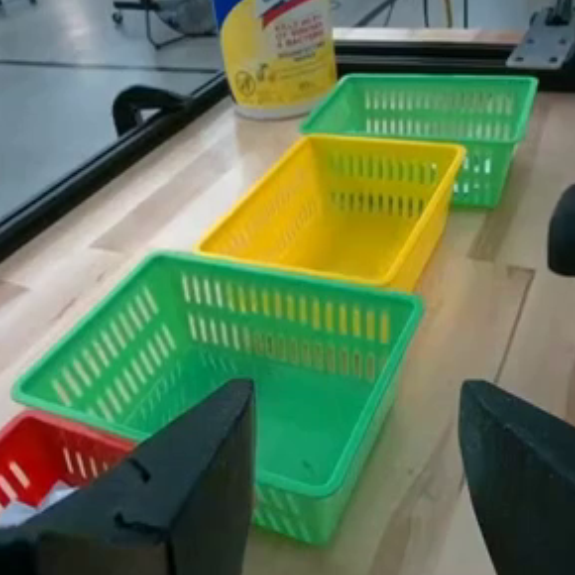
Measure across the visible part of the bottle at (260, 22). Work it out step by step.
True span ≈ 10.0 cm
Endpoints: (219, 27), (329, 15)
Span in the image = √((329 − 219)² + (27 − 15)²) = 111 px
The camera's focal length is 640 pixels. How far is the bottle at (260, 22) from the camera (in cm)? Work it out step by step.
Distance = focal length × true span / span in the image = 640 × 10.0 / 111 = 57.7 cm
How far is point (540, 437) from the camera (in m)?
0.082
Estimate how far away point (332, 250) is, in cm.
42.7
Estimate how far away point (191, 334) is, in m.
0.358
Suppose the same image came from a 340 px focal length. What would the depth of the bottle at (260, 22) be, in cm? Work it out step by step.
Distance = focal length × true span / span in the image = 340 × 10.0 / 111 = 30.6 cm
